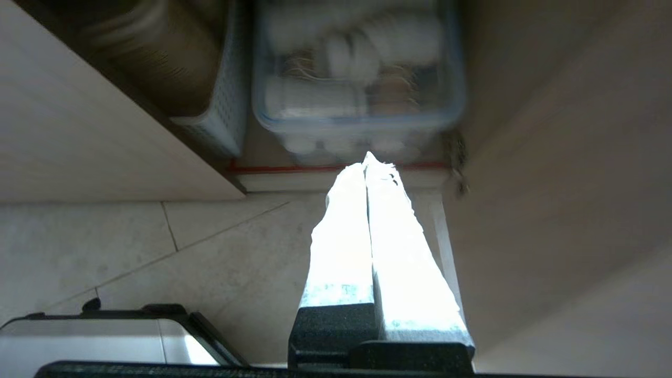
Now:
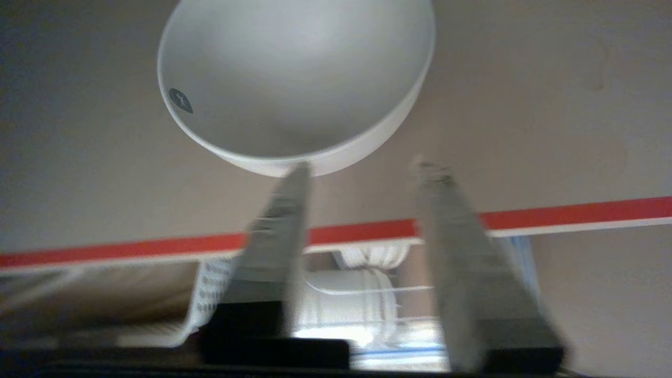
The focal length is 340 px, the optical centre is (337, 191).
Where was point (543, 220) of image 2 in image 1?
out of view
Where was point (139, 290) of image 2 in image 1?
[173, 76]
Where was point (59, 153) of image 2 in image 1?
out of view
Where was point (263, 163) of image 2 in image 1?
out of view
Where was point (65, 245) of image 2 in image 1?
out of view
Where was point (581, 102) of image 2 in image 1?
out of view
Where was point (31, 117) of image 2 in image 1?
out of view
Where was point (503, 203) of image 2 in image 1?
out of view
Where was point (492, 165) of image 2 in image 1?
out of view
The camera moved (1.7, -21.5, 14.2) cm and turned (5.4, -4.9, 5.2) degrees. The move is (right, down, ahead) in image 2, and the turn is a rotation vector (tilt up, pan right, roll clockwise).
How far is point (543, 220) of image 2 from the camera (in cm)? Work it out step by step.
Same point in image 1: out of view, so can't triangulate
Estimated depth ≈ 16.2 cm
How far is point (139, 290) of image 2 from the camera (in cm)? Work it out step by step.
Same point in image 1: (173, 76)
Lens distortion: small
With the camera's turn undone = (173, 76) rotated by (-5.4, 4.9, -5.2) degrees = (203, 127)
Shift in y = 127 − 290 = -163 px
Pixels from centre = 127 − 191 = -64 px
Depth = (focal length × move down − pixels from centre × move ahead) / shift = (340 × (-21.5) − (-64) × 14.2) / (-163) = (-7310 − (-908.8)) / (-163) = -6401.2 / (-163) = 39.3 cm
